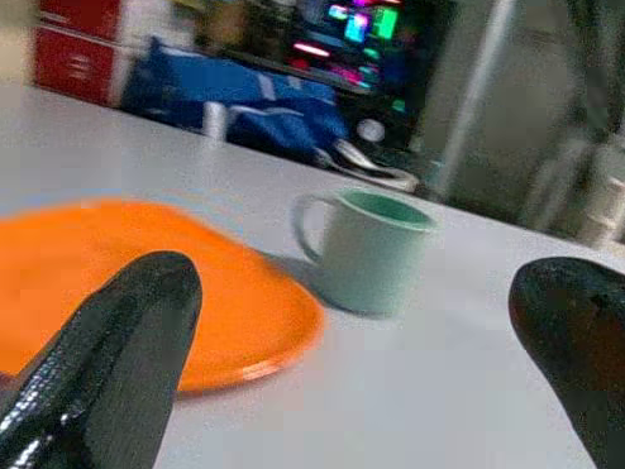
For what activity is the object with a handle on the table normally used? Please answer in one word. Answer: Drinking
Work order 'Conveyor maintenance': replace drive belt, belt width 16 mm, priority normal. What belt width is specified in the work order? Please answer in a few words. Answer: 16 mm
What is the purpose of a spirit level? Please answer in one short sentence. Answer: A spirit level is used to check whether a surface is horizontal or vertical.
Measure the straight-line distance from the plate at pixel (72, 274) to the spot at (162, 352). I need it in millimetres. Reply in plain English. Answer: Best guess: 281 mm.
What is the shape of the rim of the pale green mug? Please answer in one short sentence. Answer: The rim of the mug is round.
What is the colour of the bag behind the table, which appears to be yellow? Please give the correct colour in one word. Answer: Blue
